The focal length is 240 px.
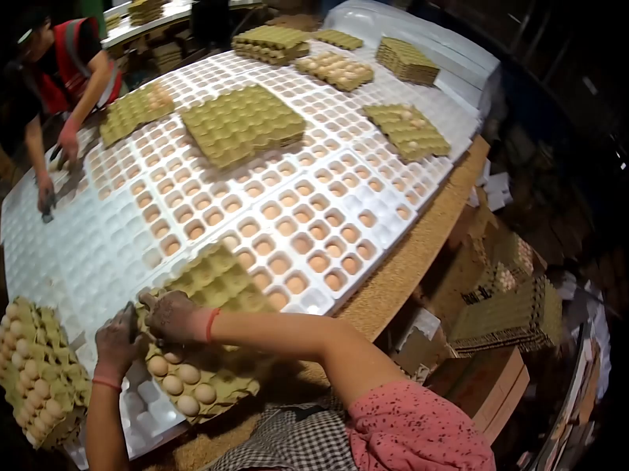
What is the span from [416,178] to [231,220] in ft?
1.91

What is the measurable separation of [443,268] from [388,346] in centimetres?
75.2

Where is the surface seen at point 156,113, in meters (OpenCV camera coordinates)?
(-0.534, -0.426, 0.625)

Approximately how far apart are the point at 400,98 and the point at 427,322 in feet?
4.06

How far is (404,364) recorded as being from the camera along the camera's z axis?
1168mm

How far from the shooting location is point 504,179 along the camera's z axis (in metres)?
1.72

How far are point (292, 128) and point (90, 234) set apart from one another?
0.64 metres

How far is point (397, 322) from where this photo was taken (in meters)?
1.30

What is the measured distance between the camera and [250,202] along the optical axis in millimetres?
573

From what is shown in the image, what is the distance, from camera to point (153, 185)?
535 millimetres

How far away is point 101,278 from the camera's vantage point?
1.338 feet

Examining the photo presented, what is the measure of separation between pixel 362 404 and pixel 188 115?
2.536ft

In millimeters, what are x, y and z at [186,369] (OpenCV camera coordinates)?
(-227, 249, 347)

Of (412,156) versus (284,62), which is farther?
(284,62)

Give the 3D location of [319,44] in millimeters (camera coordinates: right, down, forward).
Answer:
(66, -1155, 1129)

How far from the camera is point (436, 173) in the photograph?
0.76 meters

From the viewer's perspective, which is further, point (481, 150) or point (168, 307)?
point (481, 150)

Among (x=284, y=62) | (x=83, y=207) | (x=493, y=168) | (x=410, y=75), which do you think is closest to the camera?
(x=83, y=207)

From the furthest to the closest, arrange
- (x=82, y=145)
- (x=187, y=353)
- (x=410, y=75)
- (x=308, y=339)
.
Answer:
(x=410, y=75), (x=82, y=145), (x=187, y=353), (x=308, y=339)

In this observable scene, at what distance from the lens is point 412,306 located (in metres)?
1.33

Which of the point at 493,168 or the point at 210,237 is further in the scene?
the point at 493,168

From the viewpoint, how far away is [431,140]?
78.9 centimetres

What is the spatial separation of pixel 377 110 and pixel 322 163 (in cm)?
35.9
